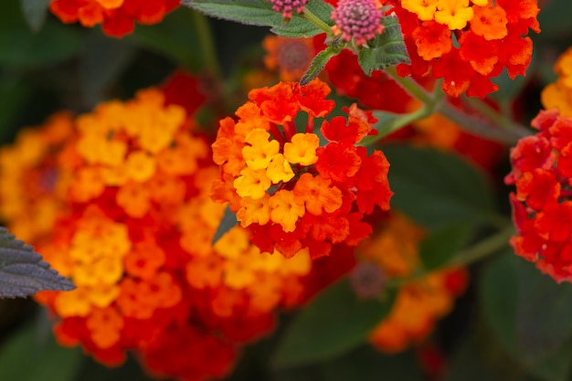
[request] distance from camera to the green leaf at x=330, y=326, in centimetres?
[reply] About 29.5 centimetres from the camera.
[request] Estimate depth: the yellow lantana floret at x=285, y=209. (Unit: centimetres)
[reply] The depth is 21.2 centimetres.
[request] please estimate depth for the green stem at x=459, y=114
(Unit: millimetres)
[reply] Somewhere near 253 millimetres.
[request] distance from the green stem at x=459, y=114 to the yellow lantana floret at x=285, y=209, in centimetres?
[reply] I get 5.8 centimetres.
